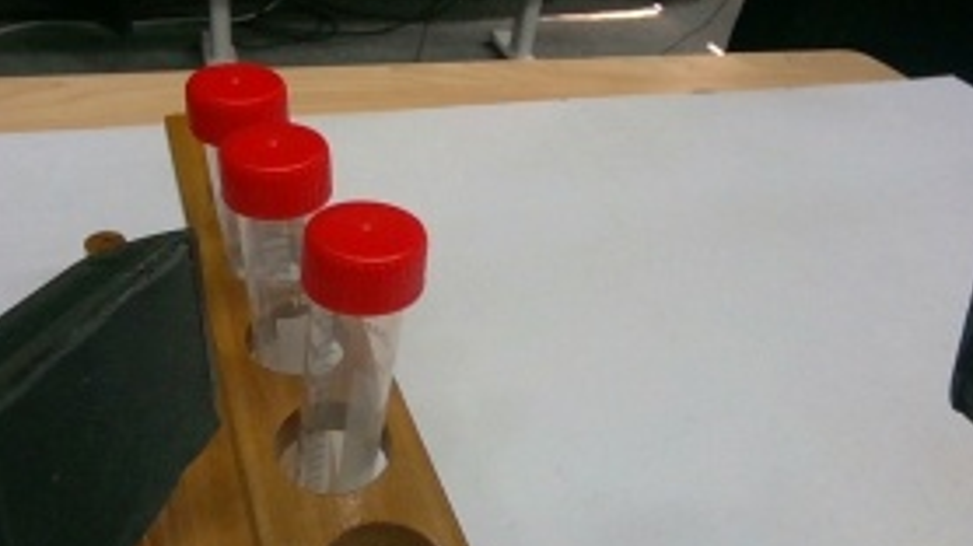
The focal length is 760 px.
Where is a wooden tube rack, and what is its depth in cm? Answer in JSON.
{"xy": [250, 537], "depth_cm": 14.1}
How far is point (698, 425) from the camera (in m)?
0.28
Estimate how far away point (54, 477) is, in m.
0.06
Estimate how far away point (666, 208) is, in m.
0.41
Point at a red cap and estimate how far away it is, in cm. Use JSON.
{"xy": [365, 257], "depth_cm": 12.1}
